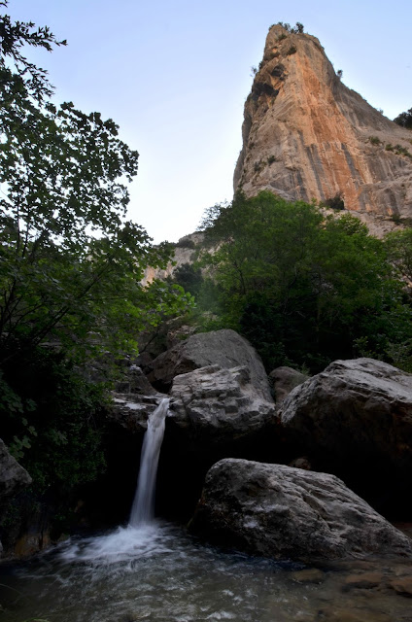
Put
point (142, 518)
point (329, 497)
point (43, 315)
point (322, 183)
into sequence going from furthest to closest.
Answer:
point (322, 183)
point (142, 518)
point (329, 497)
point (43, 315)

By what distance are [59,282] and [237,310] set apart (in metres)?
14.5

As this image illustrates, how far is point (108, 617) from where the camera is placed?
12.0ft

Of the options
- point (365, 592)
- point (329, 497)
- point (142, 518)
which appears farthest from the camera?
point (142, 518)

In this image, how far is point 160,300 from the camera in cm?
537

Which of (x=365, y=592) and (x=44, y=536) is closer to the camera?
(x=365, y=592)

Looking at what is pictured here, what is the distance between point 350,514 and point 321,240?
14312 mm

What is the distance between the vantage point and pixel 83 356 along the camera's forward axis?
568cm

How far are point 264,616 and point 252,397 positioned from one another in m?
6.37

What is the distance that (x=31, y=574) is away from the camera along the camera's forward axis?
16.7 feet

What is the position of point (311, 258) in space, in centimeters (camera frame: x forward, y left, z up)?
(1741, -518, 260)

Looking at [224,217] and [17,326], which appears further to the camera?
[224,217]

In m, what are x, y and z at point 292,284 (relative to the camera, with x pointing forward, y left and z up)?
(18.59, -4.56, 1.40)

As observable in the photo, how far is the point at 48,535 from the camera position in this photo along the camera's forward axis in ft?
21.5

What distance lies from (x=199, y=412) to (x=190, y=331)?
471 inches

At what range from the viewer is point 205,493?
250 inches

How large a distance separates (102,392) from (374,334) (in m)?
13.9

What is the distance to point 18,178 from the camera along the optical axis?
4453 millimetres

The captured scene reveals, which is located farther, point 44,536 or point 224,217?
point 224,217

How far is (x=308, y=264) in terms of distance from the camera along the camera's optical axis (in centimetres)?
1795

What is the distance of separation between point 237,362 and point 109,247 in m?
9.56

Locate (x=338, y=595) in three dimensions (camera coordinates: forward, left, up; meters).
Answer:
(3.80, -1.42, -3.05)

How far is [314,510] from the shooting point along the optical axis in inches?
220
